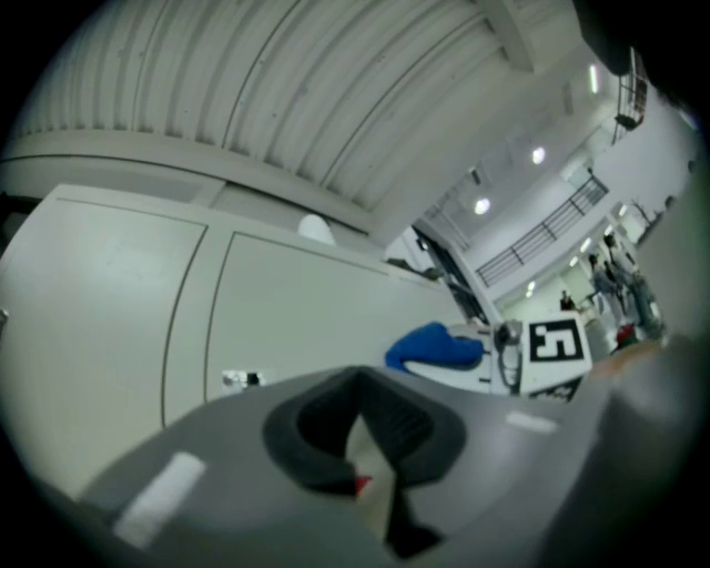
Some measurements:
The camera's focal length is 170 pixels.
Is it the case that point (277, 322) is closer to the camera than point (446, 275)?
yes

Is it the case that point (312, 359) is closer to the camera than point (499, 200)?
yes

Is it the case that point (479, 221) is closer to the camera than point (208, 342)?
no

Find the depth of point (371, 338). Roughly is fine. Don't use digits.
twenty centimetres

